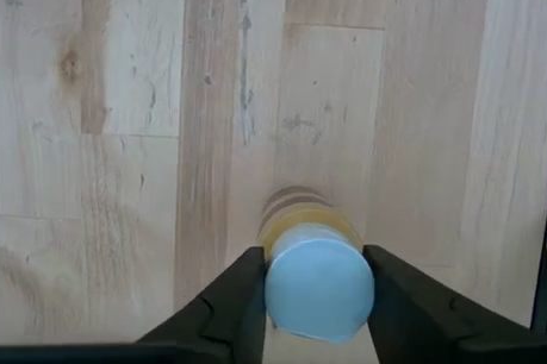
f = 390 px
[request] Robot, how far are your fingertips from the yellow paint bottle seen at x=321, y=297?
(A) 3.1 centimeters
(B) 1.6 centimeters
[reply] B
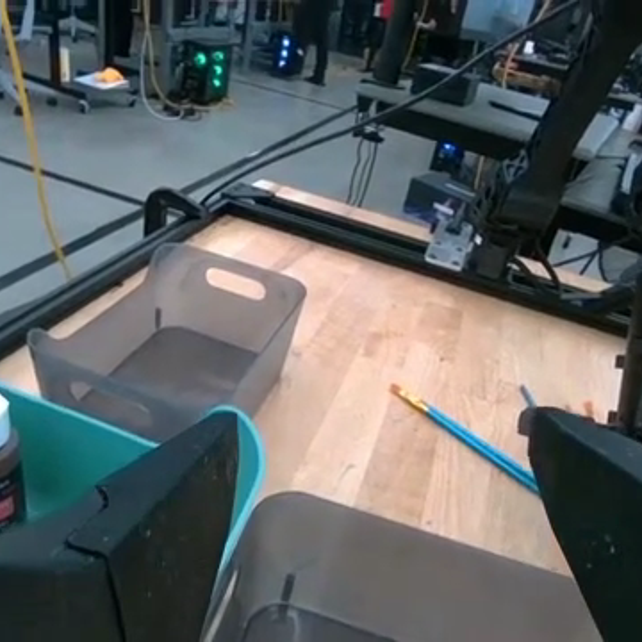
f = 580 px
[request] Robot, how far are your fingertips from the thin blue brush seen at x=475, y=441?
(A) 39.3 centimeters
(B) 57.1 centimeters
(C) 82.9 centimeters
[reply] A
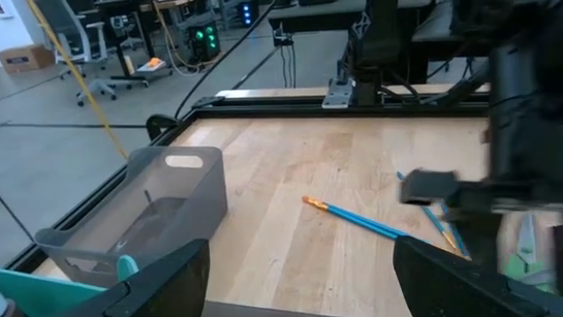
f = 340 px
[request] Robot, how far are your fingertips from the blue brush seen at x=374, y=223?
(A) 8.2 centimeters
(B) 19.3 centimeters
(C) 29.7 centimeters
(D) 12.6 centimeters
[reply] C
